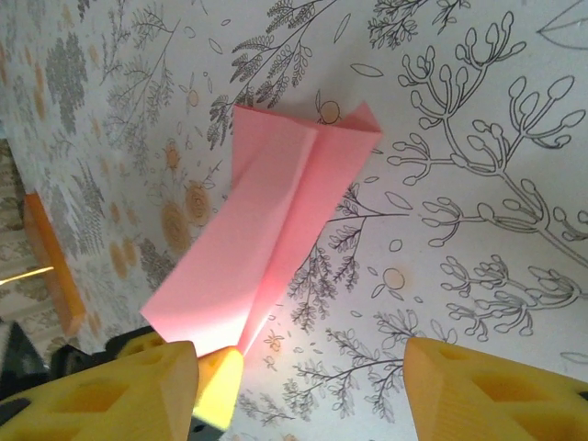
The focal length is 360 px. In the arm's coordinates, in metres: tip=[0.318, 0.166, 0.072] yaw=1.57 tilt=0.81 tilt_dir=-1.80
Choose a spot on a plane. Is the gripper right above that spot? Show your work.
Plane: pixel (270, 230)
Going straight down, the gripper lands at: (414, 284)
Error right in the picture ≈ -0.059 m
Error up in the picture ≈ 0.013 m
Picture right, in the arm's axes = (cos(yaw), sin(yaw)) = (cos(1.57), sin(1.57)) = (0.001, 1.000)
Picture up, in the arm's axes = (-sin(yaw), cos(yaw)) = (-1.000, 0.001)
Move = error right × picture right + error up × picture up = -0.059 × (0.001, 1.000) + 0.013 × (-1.000, 0.001) = (-0.013, -0.059) m
Target = tip + move = (0.318, 0.166) + (-0.013, -0.059) = (0.305, 0.107) m
Distance to move = √((-0.013)² + (-0.059)²) = 0.060 m
Lined up (within 0.02 m)? 0.060 ≥ 0.02, so no
